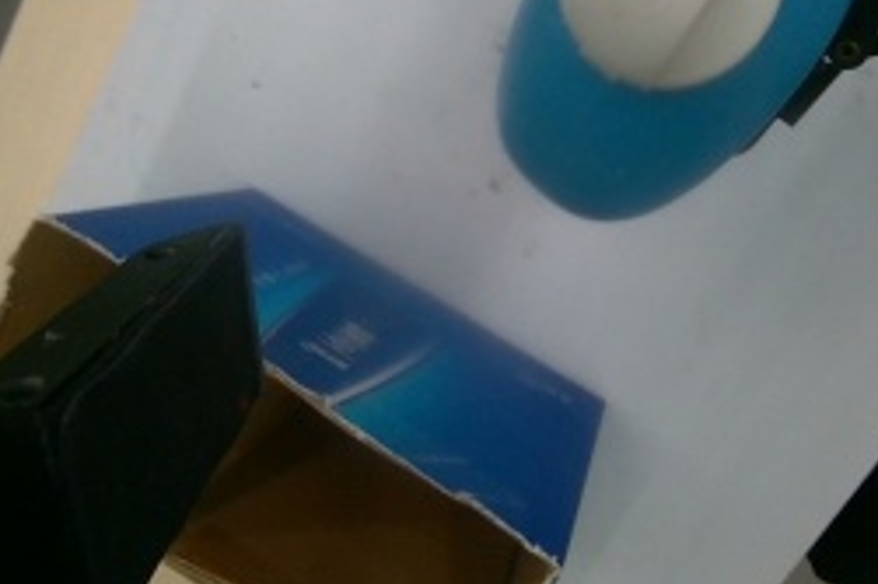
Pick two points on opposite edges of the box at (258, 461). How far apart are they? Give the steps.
Actual size ≈ 17.8 cm
Opposite edges: (190, 574), (377, 265)
Apparent size = √((377 − 190)² + (574 − 265)²) = 361 px
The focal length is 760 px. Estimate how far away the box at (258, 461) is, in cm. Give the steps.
Depth = focal length × actual size ÷ apparent size = 760 × 17.8 ÷ 361 = 37.5 cm
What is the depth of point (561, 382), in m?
0.423
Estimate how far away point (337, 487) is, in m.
0.407
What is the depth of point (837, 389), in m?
0.409
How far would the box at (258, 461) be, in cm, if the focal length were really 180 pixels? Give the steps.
Depth = focal length × actual size ÷ apparent size = 180 × 17.8 ÷ 361 = 8.9 cm
